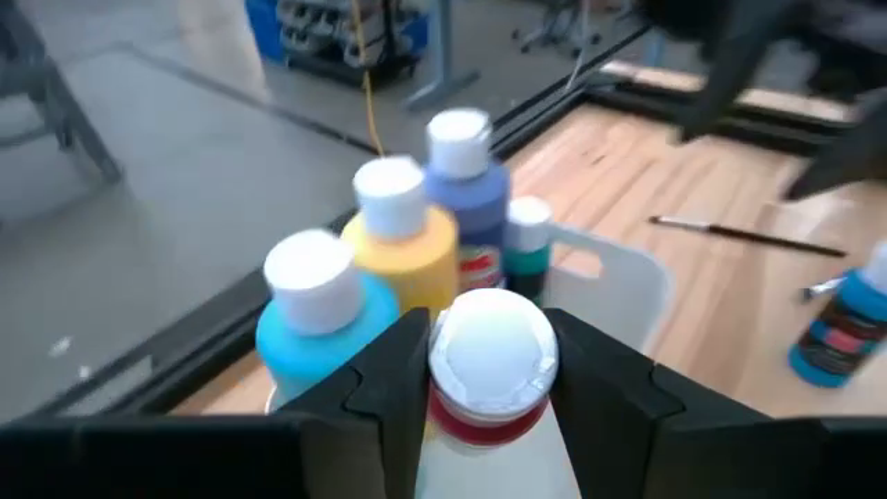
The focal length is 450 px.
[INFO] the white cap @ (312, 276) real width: 0.025 m
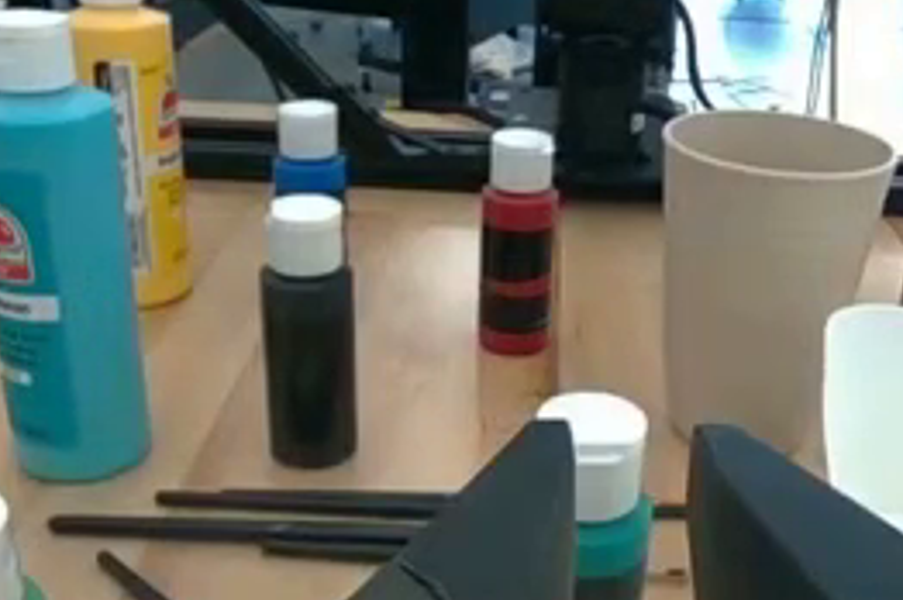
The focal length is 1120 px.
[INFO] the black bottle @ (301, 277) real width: 0.032 m
